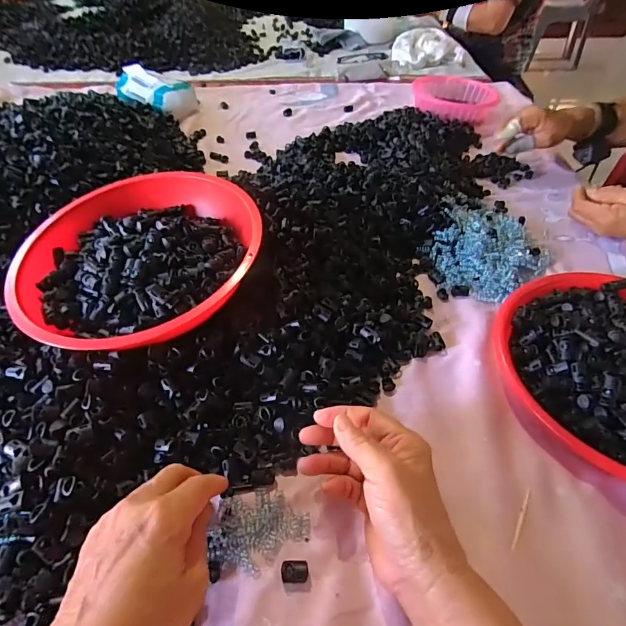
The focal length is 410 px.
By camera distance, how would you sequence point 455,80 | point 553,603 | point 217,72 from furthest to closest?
1. point 217,72
2. point 455,80
3. point 553,603

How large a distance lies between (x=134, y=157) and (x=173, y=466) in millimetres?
497

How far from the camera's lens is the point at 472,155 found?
73.2cm

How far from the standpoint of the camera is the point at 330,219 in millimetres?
499

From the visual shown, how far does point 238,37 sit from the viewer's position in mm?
1127

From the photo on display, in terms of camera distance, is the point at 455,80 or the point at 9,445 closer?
the point at 9,445

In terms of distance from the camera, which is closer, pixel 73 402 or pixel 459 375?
pixel 73 402

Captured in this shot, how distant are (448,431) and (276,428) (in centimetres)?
15.7

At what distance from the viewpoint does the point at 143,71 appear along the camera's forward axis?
0.853 meters

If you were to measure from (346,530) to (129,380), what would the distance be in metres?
0.221

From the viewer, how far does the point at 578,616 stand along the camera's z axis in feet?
0.917

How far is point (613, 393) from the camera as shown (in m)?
0.359

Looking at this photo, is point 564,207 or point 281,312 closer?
point 281,312

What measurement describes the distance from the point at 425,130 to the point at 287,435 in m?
0.607

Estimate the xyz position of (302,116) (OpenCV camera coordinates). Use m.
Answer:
(-0.023, -0.421, 0.872)

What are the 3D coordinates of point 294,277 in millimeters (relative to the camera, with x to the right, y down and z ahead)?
(-21, -40, 457)

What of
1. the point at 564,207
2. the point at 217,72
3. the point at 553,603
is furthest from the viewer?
the point at 217,72

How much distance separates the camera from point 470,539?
32.0 cm

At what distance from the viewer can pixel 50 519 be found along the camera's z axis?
29.4cm

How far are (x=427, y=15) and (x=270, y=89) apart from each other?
750mm

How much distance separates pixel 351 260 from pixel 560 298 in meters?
0.237

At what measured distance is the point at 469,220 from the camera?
0.548 m

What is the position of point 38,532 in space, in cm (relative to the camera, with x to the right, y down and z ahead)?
(-19.6, 15.6, 29.1)
